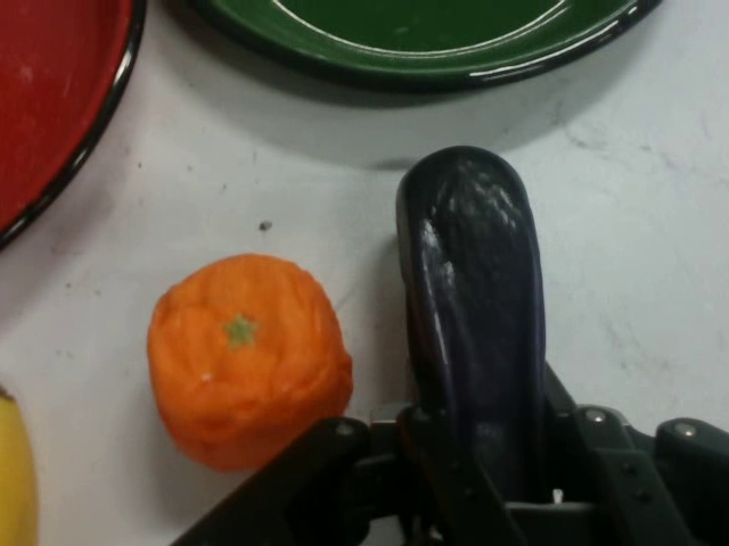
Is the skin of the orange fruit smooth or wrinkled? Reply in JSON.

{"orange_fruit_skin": "wrinkled"}

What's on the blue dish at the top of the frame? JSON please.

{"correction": "the dish at the top is green, not blue", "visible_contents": "none"}

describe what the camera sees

A dark gripper is at an eggplant on a whitish surface, with an orange fruit beside it, parts of a red and a green dish above, and a yellow object at the left edge.

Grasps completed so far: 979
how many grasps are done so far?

979 grasps

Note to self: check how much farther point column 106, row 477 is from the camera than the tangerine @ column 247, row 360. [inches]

1.5 in

